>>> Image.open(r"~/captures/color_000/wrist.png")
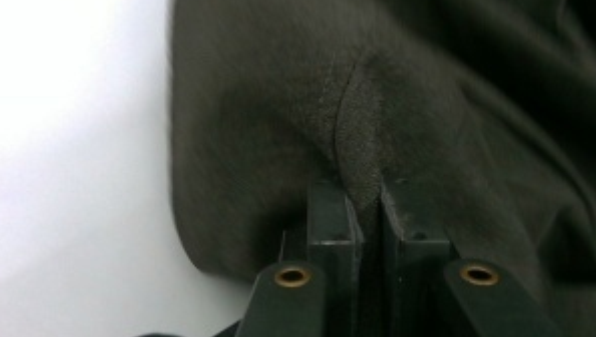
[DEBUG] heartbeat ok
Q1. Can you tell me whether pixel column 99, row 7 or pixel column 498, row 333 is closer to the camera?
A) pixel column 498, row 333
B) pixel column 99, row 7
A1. A)

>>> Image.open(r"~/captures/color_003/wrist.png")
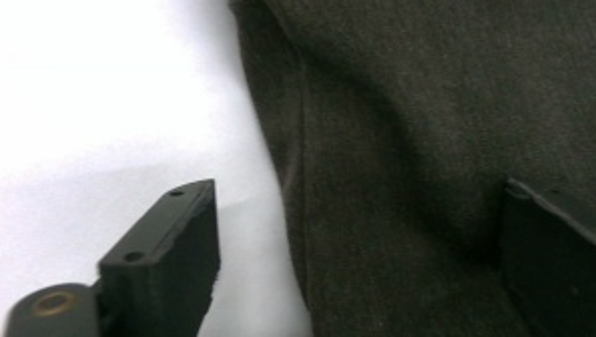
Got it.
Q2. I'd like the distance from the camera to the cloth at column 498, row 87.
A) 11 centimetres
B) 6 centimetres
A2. A)

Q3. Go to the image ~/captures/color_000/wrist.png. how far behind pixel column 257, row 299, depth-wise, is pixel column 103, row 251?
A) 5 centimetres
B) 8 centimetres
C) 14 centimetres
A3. C)

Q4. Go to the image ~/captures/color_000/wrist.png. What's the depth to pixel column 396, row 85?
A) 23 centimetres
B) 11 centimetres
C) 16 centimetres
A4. B)

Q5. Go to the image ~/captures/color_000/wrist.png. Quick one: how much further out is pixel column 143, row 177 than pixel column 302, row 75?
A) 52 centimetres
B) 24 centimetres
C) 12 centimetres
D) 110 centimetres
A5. C)

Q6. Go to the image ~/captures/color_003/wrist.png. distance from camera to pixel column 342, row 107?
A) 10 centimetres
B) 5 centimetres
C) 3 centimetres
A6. A)

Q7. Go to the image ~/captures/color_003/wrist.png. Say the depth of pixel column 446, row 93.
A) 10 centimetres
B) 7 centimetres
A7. A)

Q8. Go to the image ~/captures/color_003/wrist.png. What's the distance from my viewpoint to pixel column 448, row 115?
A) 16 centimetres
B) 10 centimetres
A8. B)

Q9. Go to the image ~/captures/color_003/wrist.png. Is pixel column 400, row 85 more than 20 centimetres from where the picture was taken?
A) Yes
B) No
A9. B)

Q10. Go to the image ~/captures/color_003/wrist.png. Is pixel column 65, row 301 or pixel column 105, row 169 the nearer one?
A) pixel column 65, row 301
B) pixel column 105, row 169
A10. A)

